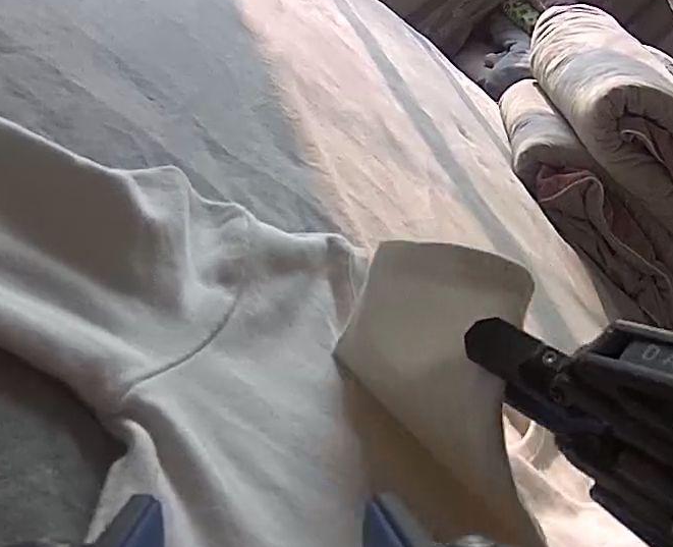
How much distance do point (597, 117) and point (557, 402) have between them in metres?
0.821

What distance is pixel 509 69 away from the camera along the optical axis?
1730 mm

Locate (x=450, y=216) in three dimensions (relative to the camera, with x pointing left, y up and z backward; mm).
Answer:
(-96, 48, -639)

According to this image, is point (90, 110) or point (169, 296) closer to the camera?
point (169, 296)

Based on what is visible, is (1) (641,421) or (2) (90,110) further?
(2) (90,110)

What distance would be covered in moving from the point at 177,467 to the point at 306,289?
142mm

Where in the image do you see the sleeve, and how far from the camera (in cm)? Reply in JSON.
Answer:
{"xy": [437, 328], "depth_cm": 27.9}

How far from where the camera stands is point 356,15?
104.1cm

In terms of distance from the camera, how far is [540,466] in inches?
15.83

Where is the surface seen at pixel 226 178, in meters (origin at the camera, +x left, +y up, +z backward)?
(0.054, 0.047, -0.374)

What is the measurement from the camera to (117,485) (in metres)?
0.183

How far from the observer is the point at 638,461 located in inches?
8.61

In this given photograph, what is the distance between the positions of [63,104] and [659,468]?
26.5 centimetres

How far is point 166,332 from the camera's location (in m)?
0.243

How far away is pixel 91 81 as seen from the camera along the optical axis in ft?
1.103

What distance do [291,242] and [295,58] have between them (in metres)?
0.338

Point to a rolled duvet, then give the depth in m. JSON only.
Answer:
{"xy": [651, 196], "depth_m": 1.002}

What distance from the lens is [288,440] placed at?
25.5cm

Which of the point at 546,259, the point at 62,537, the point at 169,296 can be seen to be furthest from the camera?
the point at 546,259
